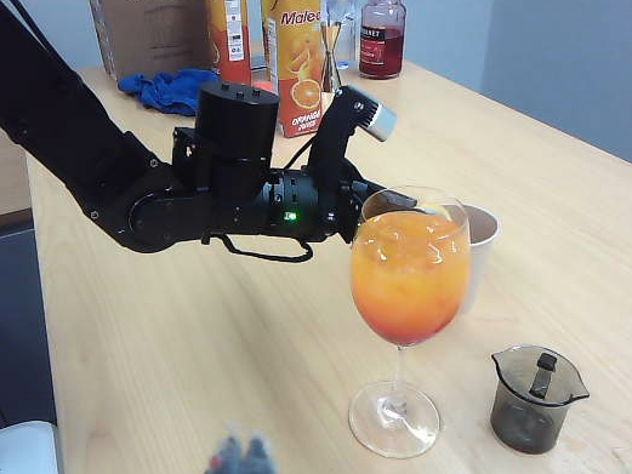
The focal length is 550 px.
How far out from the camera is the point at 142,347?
20.71 inches

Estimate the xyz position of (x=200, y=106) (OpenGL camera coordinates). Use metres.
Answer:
(-0.082, 0.093, -0.390)

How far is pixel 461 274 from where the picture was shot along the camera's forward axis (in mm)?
341

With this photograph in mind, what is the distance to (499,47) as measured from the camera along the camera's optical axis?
2.580 metres

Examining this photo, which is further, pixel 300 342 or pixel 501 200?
pixel 501 200

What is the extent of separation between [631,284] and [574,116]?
1857 mm

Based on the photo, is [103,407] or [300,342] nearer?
[103,407]

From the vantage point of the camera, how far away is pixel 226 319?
55.7 cm

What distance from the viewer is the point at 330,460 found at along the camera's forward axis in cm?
42.6

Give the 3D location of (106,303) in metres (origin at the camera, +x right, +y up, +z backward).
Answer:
(-0.223, -0.071, -0.581)

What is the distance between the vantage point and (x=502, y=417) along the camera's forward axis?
432 millimetres

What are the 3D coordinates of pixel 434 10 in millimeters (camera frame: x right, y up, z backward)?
(517, 990, -2430)

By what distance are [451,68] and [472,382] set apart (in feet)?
7.832

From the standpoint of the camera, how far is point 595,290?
58.5 centimetres

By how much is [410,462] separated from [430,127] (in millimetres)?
641

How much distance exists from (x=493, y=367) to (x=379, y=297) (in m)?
0.212

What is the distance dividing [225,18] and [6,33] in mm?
823

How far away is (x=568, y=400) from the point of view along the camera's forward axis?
0.393 m

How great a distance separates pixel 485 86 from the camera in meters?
2.754

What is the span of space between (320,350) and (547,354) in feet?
0.637

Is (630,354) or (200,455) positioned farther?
(630,354)

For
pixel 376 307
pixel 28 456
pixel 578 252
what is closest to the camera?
pixel 376 307

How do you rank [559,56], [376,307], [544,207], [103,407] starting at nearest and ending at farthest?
1. [376,307]
2. [103,407]
3. [544,207]
4. [559,56]
